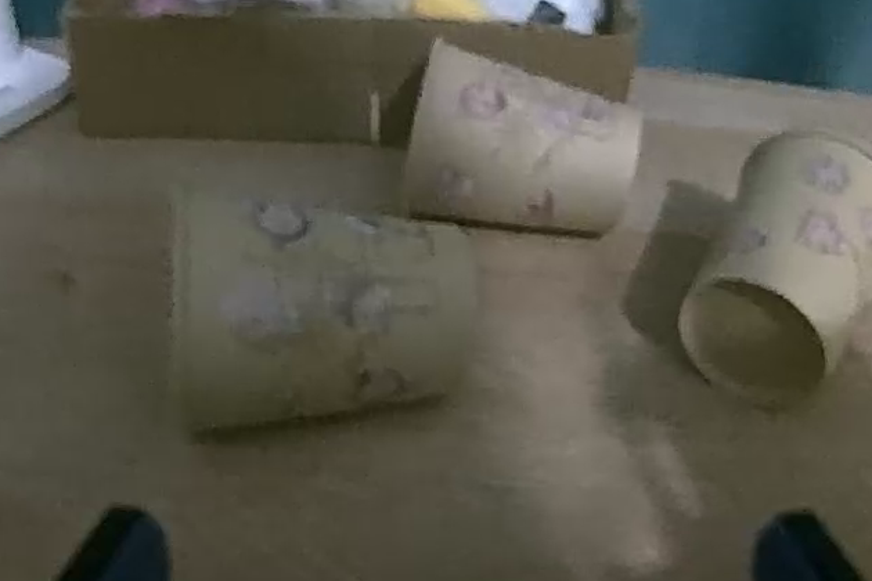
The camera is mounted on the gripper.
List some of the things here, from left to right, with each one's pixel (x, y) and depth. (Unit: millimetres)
1. brown paper cup: [281, 311]; 217 mm
2. brown paper cup: [492, 143]; 296 mm

